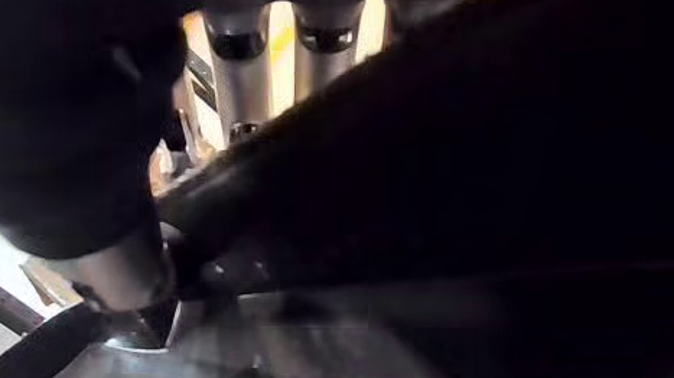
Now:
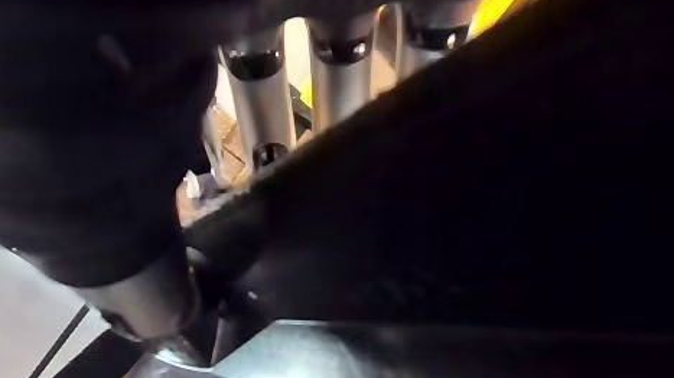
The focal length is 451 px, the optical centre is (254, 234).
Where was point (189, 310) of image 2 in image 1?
on the gripper
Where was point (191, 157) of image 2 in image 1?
on the gripper
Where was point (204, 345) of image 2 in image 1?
on the gripper
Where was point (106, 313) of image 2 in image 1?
on the gripper
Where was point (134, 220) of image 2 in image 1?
on the gripper
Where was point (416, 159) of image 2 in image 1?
on the gripper
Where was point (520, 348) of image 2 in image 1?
on the gripper
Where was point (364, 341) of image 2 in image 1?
on the gripper
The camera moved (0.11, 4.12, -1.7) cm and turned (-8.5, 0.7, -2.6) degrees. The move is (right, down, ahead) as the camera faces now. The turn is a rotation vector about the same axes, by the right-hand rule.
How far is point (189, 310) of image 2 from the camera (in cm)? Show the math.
In image 1: it moves with the camera, so can't triangulate
Depth by eye ≈ 10.8 cm
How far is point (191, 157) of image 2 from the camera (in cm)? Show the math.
In image 1: it moves with the camera, so can't triangulate
Depth by eye ≈ 7.2 cm
